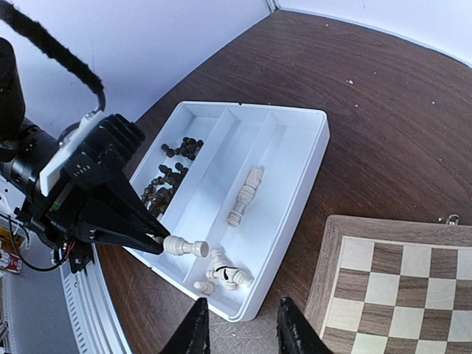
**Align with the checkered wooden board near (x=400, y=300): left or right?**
right

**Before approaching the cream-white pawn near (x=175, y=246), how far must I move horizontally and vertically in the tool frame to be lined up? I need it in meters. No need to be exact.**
left: 0.05, then down: 0.04

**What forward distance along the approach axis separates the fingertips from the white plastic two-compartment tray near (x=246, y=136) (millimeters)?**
312

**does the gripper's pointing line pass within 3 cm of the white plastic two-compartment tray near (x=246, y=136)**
Yes.

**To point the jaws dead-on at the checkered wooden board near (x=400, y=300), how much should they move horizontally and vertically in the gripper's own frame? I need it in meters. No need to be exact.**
right: 0.15, then down: 0.09

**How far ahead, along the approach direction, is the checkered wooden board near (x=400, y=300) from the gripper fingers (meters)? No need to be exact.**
0.05

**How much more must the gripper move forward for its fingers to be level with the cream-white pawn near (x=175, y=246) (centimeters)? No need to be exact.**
9

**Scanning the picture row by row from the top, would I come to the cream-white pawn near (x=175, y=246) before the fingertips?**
Yes.

